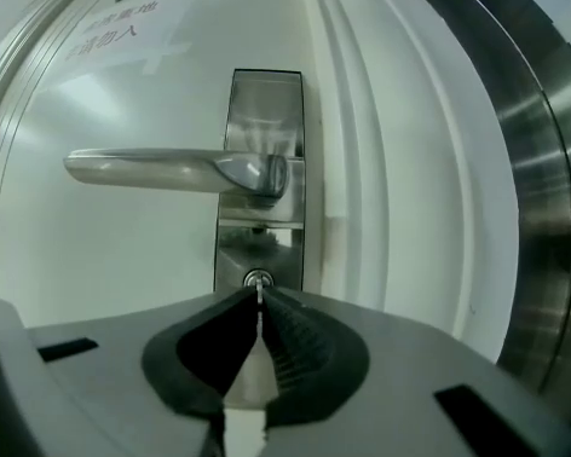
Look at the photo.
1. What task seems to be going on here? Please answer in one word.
Unlocking
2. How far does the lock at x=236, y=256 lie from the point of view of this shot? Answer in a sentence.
The distance from the camera to the lock at x=236, y=256 is 12.0 cm.
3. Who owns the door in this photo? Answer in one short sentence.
I can't tell from the photo who owns the door.
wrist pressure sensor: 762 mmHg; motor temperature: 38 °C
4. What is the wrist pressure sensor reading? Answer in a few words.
762 mmHg
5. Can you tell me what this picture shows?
A gripper with dark-padded fingers holds a key at the keyhole of a pale door that has a shiny metal lever handle and a notice with red writing.
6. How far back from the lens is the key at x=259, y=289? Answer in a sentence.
The key at x=259, y=289 has a depth from the camera of 10.9 cm.
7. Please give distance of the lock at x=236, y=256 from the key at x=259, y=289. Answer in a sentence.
The vector from the lock at x=236, y=256 to the key at x=259, y=289 has a length of 2.7 cm.
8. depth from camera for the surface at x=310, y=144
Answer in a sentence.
From the viewpoint of this photo, the surface at x=310, y=144 is 12.4 cm away.
